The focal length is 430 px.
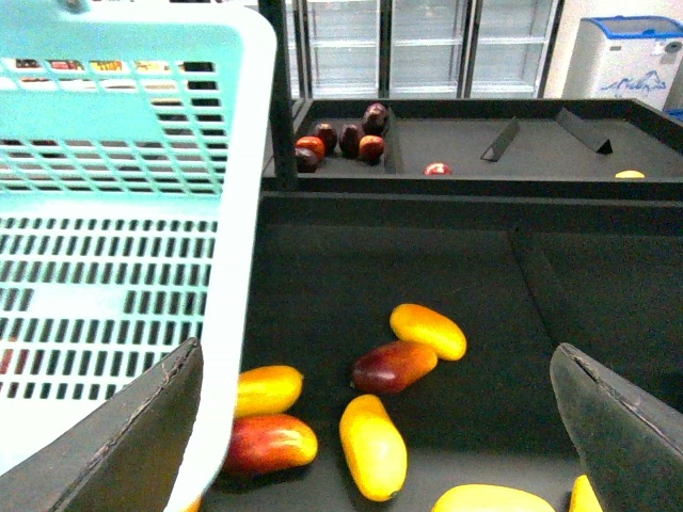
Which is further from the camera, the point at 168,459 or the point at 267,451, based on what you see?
the point at 267,451

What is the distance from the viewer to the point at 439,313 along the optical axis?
2.287 ft

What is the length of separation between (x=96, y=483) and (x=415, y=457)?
0.489 m

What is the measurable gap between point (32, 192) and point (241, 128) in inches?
12.19

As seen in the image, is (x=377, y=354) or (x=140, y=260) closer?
(x=140, y=260)

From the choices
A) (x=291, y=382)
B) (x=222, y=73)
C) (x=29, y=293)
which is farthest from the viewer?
(x=291, y=382)

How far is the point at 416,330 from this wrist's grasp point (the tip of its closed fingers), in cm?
52.8

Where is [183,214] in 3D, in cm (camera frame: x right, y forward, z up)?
(-15.9, 42.5, 4.6)

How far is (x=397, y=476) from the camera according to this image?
436mm

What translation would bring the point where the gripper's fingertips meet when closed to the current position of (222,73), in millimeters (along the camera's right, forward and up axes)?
(-91, 194, 154)

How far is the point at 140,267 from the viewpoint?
0.410m

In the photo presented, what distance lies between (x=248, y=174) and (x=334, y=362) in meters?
0.420

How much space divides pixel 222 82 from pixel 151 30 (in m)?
0.053

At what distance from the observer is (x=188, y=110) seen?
1.085ft

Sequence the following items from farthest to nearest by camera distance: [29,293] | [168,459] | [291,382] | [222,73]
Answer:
[291,382], [29,293], [222,73], [168,459]

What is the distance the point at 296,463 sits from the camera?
1.522 ft

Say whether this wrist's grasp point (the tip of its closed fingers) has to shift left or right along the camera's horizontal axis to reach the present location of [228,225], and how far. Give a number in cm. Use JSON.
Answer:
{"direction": "left", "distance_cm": 6.8}

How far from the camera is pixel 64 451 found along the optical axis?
0.065 m

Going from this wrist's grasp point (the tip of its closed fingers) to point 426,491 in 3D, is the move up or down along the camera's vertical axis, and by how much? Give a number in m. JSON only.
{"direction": "down", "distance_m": 0.229}

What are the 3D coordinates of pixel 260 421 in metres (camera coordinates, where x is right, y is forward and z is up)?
(-0.092, 0.479, -0.182)

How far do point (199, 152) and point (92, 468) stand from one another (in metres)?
0.349

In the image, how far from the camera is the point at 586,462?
0.288 feet

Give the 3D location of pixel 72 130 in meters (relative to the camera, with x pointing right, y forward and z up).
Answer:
(-0.227, 0.354, 0.110)

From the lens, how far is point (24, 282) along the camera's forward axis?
1.279 ft

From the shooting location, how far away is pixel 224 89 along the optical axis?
1.004 ft

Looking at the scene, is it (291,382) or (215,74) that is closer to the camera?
(215,74)

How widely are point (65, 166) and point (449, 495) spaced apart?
0.493 meters
